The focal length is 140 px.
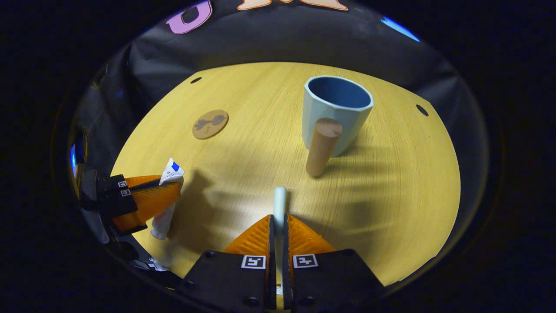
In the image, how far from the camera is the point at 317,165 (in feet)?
0.490

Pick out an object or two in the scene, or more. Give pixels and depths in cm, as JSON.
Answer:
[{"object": "coaster", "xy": [210, 124], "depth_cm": 25.1}, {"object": "wooden peg handle", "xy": [322, 147], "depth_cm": 11.9}, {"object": "pale toothbrush", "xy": [280, 201], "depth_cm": 14.6}, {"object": "light blue cup", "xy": [334, 114], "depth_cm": 12.2}, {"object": "toothpaste", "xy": [167, 213], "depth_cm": 13.8}]

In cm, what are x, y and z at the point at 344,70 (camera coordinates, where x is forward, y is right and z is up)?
(36.4, 23.9, 36.8)

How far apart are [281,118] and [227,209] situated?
0.634ft

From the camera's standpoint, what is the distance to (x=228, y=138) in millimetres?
232

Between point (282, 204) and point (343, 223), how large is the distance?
3.42 inches

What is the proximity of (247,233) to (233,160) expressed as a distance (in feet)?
0.439

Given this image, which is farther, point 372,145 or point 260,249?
point 372,145

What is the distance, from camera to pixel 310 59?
38.2 cm

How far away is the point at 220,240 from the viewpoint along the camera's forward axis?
0.493 ft

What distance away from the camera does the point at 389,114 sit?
9.48 inches

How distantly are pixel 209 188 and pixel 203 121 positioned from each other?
167mm

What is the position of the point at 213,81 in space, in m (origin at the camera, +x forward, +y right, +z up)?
(0.383, -0.233, 0.320)

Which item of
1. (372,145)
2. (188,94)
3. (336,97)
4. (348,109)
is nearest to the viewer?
(348,109)

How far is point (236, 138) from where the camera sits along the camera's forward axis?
0.755 ft

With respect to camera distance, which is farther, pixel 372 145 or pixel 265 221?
pixel 372 145

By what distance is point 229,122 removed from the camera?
0.252 meters

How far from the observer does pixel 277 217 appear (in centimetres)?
13.9
